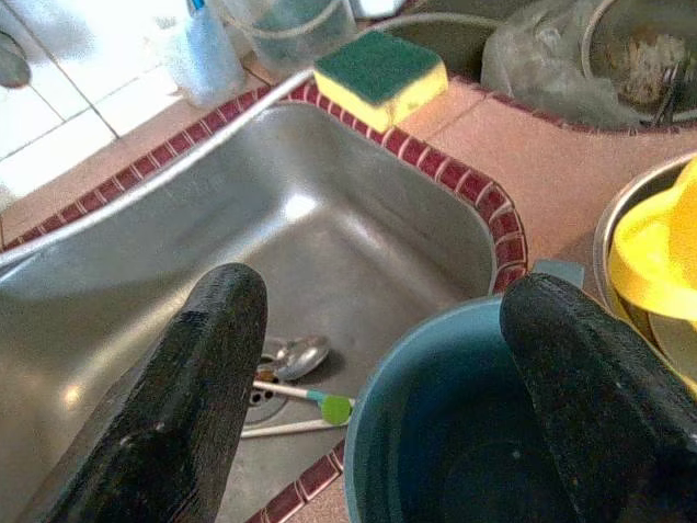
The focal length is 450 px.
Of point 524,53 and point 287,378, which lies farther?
point 524,53

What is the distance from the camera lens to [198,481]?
6.4 cm

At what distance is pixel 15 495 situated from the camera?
13.24 inches

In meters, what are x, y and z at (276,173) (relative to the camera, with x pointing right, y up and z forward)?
(-0.075, 0.092, 0.463)

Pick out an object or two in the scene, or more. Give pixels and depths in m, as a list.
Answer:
- small brush [315,396]: 0.391 m
- spoon [292,356]: 0.414 m

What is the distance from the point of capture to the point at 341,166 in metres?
0.42

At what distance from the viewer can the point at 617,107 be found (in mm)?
454

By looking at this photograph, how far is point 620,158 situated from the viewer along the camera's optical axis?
253 mm

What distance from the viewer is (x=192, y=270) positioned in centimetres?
48.3

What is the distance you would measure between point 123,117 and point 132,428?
1.517 ft

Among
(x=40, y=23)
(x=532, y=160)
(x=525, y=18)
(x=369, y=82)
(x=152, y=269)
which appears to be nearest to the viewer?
(x=532, y=160)

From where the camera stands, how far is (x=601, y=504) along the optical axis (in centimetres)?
6.6

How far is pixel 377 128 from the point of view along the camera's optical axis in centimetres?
33.2

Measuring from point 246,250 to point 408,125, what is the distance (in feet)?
0.83

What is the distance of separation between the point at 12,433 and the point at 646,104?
703 mm

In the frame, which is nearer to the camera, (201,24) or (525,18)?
(201,24)

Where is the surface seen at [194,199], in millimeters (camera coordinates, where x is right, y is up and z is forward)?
(-152, 62, 437)

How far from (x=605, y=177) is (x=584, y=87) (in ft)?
0.90
